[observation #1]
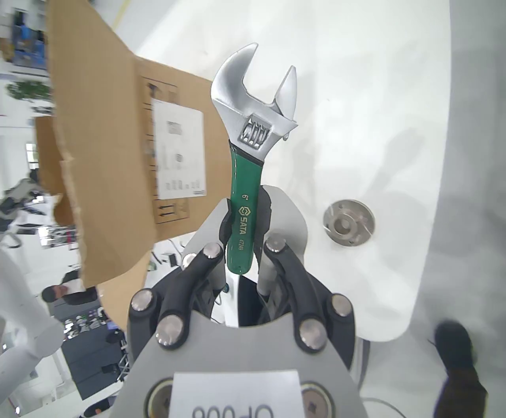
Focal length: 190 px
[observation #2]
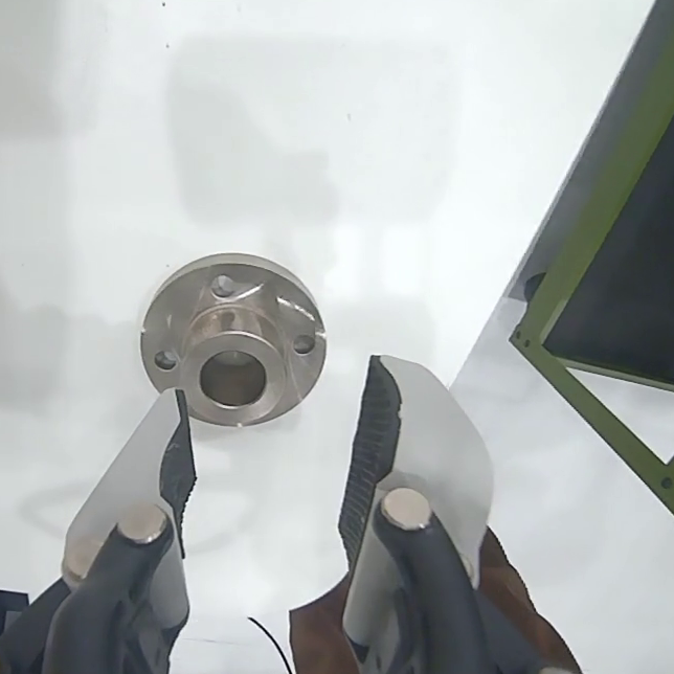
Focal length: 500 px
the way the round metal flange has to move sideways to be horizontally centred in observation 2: right.
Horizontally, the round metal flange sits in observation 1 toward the right.
